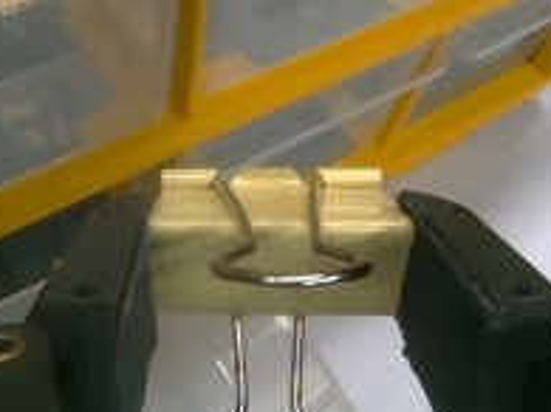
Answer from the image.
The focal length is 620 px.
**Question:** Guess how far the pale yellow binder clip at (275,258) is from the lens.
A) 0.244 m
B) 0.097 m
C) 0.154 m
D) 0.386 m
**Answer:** B

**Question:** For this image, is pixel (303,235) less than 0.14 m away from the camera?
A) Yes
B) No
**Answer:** A

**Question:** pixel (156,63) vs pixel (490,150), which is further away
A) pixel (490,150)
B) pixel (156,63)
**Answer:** A

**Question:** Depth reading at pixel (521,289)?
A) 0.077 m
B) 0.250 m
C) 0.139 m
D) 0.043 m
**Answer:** A

